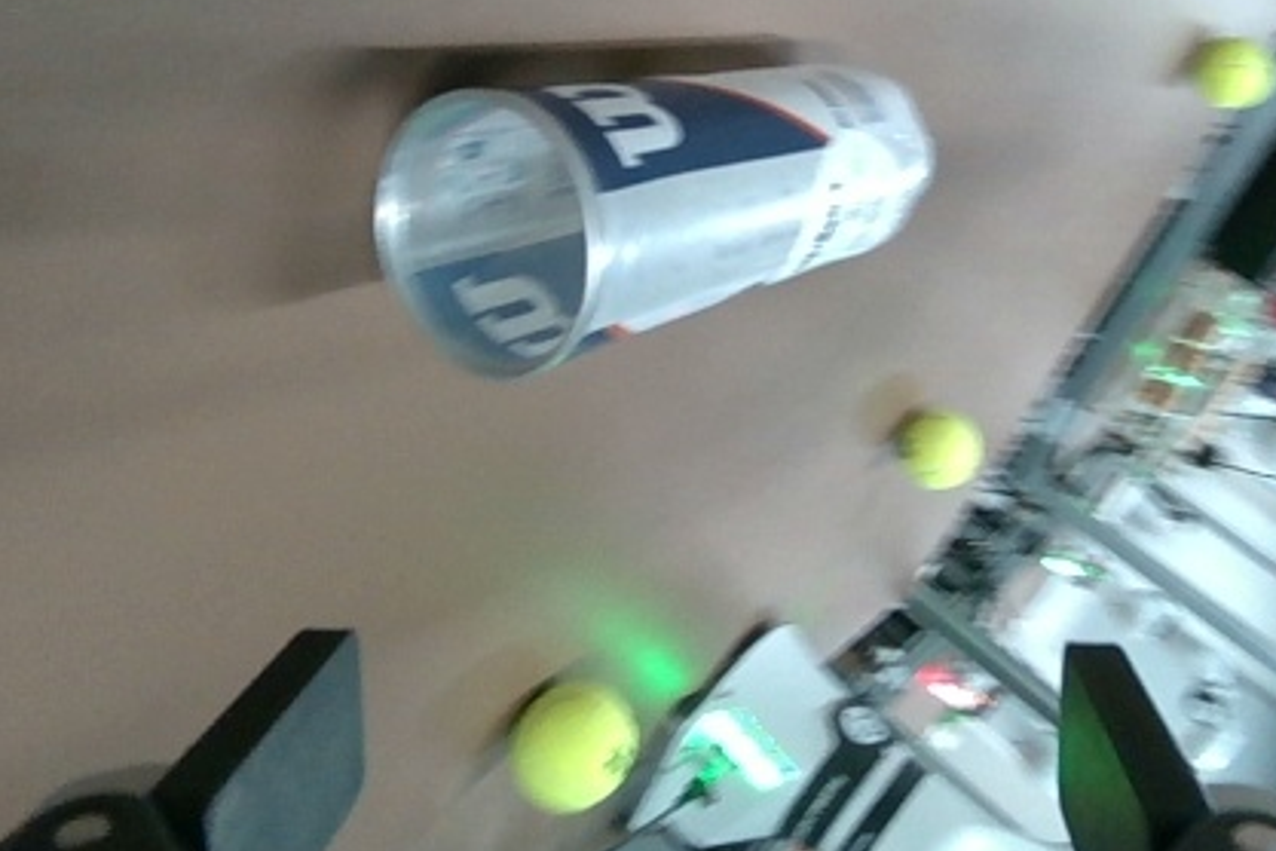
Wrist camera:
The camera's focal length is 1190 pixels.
I'm about to grab the can. How wide is it? Answer in inches. Digits only.
2.7

